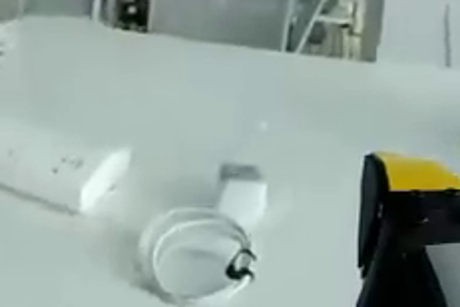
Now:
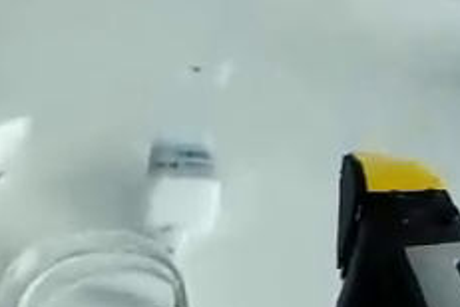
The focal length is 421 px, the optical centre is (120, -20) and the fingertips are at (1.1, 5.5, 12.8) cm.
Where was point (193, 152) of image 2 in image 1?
[247, 168]
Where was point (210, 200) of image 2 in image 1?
[260, 195]
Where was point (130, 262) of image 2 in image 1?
[212, 230]
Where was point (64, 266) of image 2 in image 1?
[173, 232]
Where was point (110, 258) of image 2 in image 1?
[202, 226]
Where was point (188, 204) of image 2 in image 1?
[246, 198]
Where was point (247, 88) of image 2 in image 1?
[286, 136]
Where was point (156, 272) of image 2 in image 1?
[230, 235]
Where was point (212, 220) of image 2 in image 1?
[262, 209]
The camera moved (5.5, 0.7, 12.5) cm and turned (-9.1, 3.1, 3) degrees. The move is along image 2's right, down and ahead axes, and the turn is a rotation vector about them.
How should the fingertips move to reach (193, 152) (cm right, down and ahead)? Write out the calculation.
Match in image 1: (247, 168)
Lens distortion: too large to triangulate
Depth by eye ~ 19.8 cm
Right of the camera ~ 3.7 cm
Down from the camera ~ 8.7 cm
From the fingertips = (right, down, depth) - fingertips = (3.7, 8.7, 19.8) - (1.1, 5.5, 12.8) = (2.6, 3.2, 7.0) cm
Between the fingers? no
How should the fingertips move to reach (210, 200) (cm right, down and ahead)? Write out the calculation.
Match in image 1: (260, 195)
Lens distortion: too large to triangulate
Depth by eye ~ 17.4 cm
Right of the camera ~ 4.2 cm
Down from the camera ~ 10.2 cm
From the fingertips = (right, down, depth) - fingertips = (4.2, 10.2, 17.4) - (1.1, 5.5, 12.8) = (3.1, 4.7, 4.6) cm
Between the fingers? no
